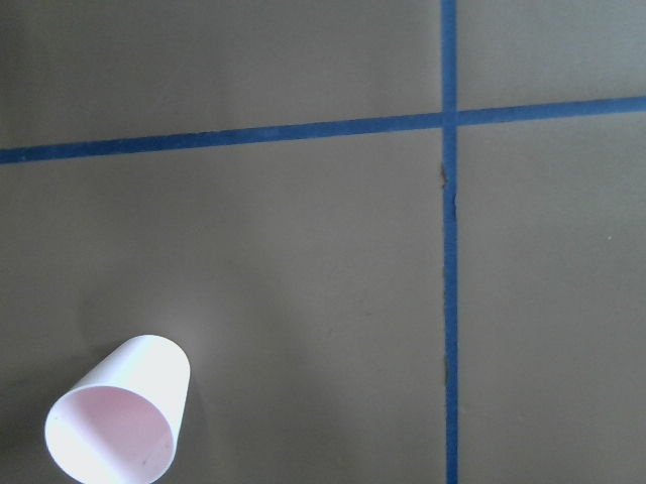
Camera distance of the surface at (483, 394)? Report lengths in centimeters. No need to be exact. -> 37
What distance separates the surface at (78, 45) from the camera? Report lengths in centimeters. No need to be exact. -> 29
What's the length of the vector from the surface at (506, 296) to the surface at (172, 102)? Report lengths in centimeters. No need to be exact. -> 27
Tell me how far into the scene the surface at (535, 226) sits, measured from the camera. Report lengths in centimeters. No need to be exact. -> 34
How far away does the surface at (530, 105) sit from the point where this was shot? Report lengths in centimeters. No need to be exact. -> 31
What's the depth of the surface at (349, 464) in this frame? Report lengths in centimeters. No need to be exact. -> 39
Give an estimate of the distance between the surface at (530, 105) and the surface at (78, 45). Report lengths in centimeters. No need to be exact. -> 30
